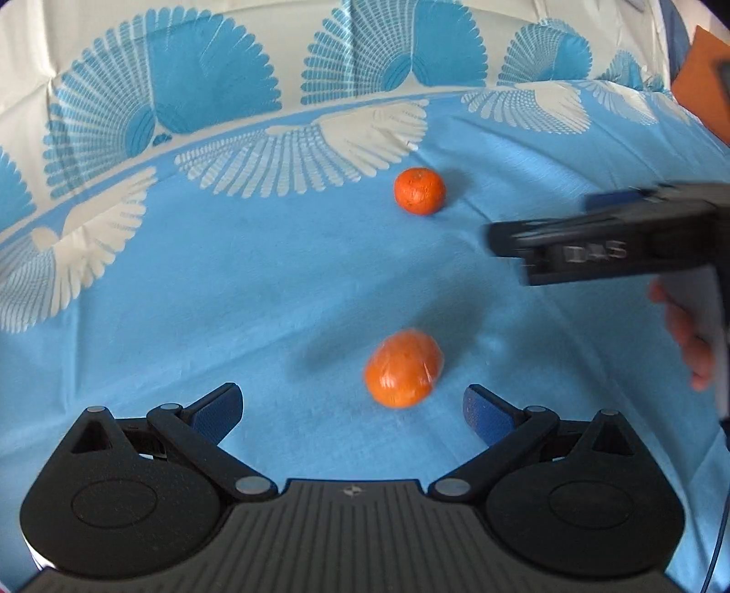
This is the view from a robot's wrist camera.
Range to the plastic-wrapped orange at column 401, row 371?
Roughly 0.15 metres
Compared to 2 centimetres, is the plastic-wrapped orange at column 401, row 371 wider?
Yes
